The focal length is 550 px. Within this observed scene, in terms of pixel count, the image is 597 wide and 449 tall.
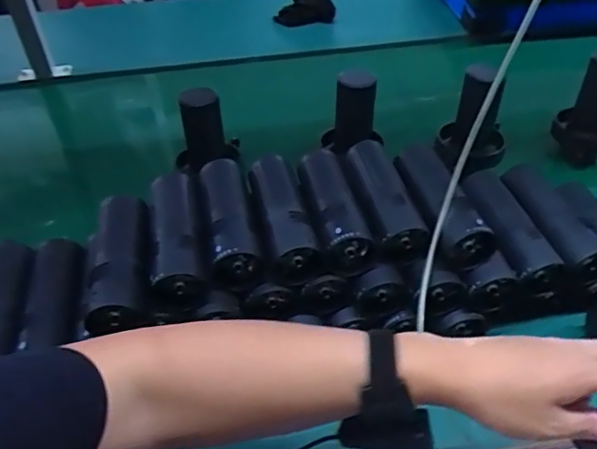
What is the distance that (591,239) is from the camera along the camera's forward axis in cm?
61.9

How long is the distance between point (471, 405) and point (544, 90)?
0.981m

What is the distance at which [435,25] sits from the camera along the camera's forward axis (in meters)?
1.226

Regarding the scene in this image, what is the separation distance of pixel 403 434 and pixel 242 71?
881 millimetres

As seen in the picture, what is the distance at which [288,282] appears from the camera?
57.7cm

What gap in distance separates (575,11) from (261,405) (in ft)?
3.805

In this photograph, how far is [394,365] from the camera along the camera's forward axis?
15.71 inches

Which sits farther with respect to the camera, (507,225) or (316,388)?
(507,225)

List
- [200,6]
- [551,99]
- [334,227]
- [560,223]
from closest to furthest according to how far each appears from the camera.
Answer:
[334,227], [560,223], [551,99], [200,6]

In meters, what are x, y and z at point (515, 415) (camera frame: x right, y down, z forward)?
(0.149, 0.131, 0.386)

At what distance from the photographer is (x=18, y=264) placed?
61.7 centimetres

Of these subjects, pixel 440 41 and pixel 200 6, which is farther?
pixel 200 6

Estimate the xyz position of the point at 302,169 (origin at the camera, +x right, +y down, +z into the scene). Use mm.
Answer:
(4, -65, 656)

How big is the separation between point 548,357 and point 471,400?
6.2 centimetres

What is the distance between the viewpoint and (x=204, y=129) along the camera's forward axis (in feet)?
2.574

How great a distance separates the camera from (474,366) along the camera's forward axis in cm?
39.3

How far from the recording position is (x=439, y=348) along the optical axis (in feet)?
1.338

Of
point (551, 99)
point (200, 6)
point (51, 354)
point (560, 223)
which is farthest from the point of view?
point (200, 6)

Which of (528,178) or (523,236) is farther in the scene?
(528,178)

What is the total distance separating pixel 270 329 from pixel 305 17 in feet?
3.445

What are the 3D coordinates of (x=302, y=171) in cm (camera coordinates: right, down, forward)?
(0.4, -6.3, 65.4)

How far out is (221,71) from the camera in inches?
44.94

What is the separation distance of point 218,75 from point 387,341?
2.843 feet
